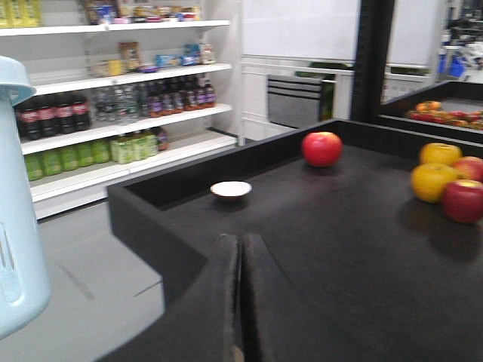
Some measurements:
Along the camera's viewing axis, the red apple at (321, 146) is 91.7 centimeters out.
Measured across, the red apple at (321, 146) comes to 10.0 centimeters.
